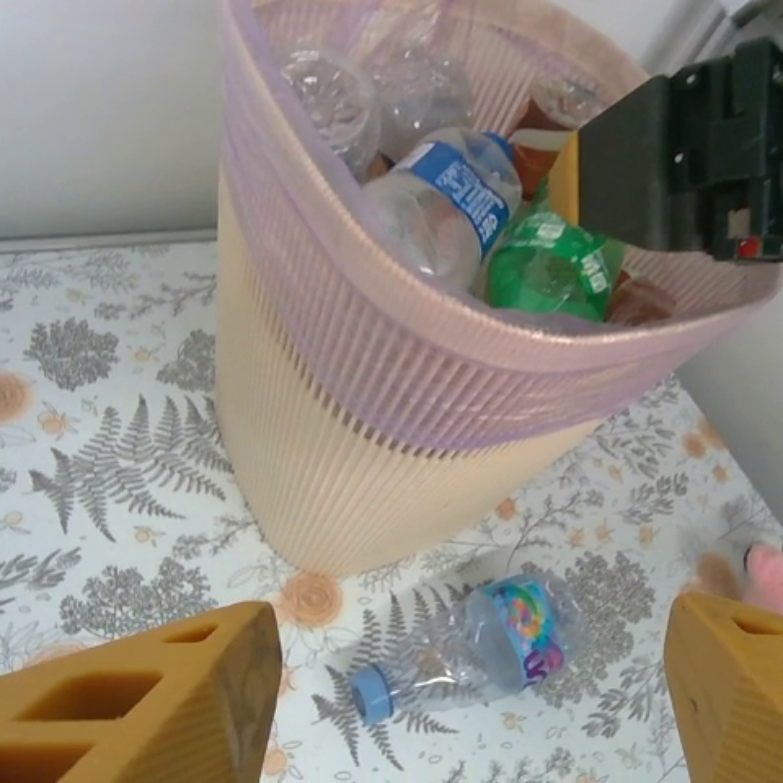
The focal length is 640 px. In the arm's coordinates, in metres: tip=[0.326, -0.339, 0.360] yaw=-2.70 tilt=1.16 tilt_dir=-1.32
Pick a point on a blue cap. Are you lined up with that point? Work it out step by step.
Blue cap: at (374, 702)
Spot straight below the gripper: below the image
Gap right in the image ≈ 0.067 m
Gap up in the image ≈ 0.062 m
Image right, in the arm's axes = (cos(yaw), sin(yaw)) = (cos(-2.70), sin(-2.70)) = (-0.904, -0.427)
Image up, in the arm's axes = (-sin(yaw), cos(yaw)) = (0.427, -0.904)
Move = gap right · image right + gap up · image up = 0.067 · (-0.904, -0.427) + 0.062 · (0.427, -0.904) = (-0.034, -0.085) m
New position = tip + move = (0.326, -0.339) + (-0.034, -0.085) = (0.292, -0.424) m
Distance to move = √((-0.034)² + (-0.085)²) = 0.092 m
Lined up (within 0.02 m)? 0.092 ≥ 0.02, so no
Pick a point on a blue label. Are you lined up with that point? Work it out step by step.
Blue label: at (439, 163)
Spot straight below the gripper: below the image
Gap right in the image ≈ 0.012 m
Gap up in the image ≈ 0.215 m
Image right, in the arm's axes = (cos(yaw), sin(yaw)) = (cos(-2.70), sin(-2.70)) = (-0.904, -0.427)
Image up, in the arm's axes = (-sin(yaw), cos(yaw)) = (0.427, -0.904)
Move = gap right · image right + gap up · image up = 0.012 · (-0.904, -0.427) + 0.215 · (0.427, -0.904) = (0.081, -0.199) m
New position = tip + move = (0.326, -0.339) + (0.081, -0.199) = (0.407, -0.538) m
Distance to move = √(0.081² + (-0.199)²) = 0.215 m
Lined up (within 0.02 m)? 0.215 ≥ 0.02, so no
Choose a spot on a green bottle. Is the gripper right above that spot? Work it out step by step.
Green bottle: at (552, 268)
Spot straight below the gripper: below the image
Gap right in the image ≈ 0.074 m
Gap up in the image ≈ 0.197 m
Image right, in the arm's axes = (cos(yaw), sin(yaw)) = (cos(-2.70), sin(-2.70)) = (-0.904, -0.427)
Image up, in the arm's axes = (-sin(yaw), cos(yaw)) = (0.427, -0.904)
Move = gap right · image right + gap up · image up = 0.074 · (-0.904, -0.427) + 0.197 · (0.427, -0.904) = (0.017, -0.210) m
New position = tip + move = (0.326, -0.339) + (0.017, -0.210) = (0.343, -0.549) m
Distance to move = √(0.017² + (-0.210)²) = 0.211 m
Lined up (within 0.02 m)? 0.211 ≥ 0.02, so no
